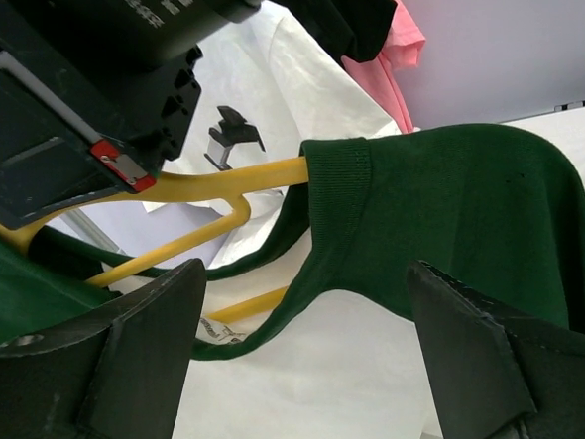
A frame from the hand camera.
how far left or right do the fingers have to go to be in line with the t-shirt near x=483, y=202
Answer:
Right: 3.0 inches
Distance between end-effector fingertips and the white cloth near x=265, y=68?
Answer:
Approx. 14.5 inches
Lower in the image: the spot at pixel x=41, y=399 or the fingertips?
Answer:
The spot at pixel x=41, y=399
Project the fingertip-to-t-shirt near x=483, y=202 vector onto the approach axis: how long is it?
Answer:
Approx. 1.4 inches
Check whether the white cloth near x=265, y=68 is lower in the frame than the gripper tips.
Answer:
No
